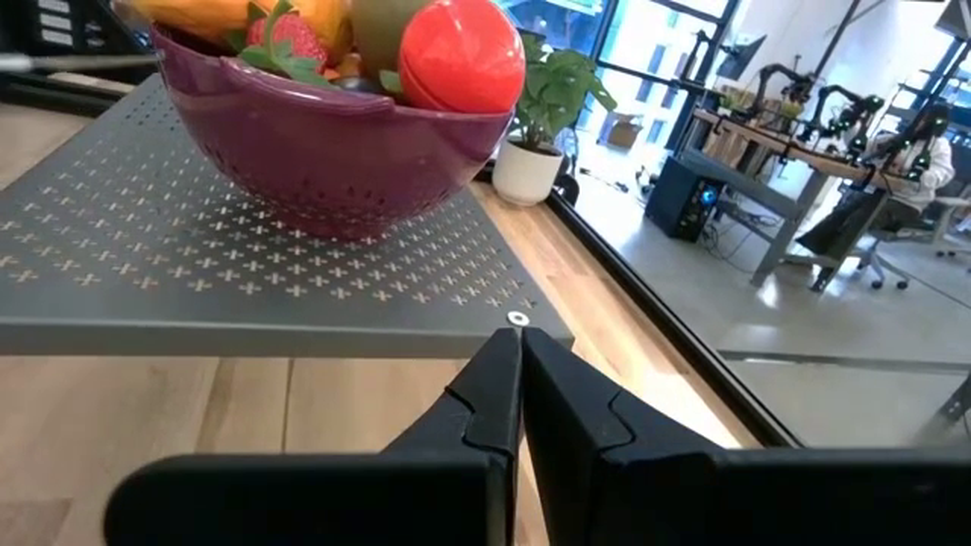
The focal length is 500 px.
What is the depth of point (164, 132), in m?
0.28
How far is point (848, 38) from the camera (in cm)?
359.8
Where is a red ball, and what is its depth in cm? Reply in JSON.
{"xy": [463, 58], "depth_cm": 18.9}
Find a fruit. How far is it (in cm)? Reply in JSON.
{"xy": [380, 32], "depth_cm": 22.2}
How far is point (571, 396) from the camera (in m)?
0.07
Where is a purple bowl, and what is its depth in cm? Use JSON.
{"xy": [352, 160], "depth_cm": 16.2}
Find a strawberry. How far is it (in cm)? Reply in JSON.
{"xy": [292, 29], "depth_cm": 18.1}
